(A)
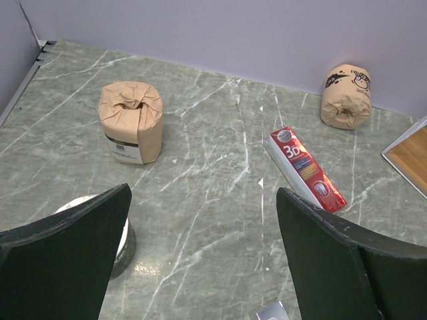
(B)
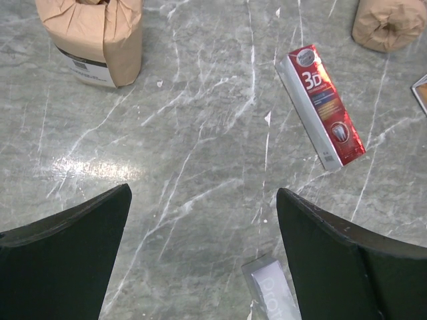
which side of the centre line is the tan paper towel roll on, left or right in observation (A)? right
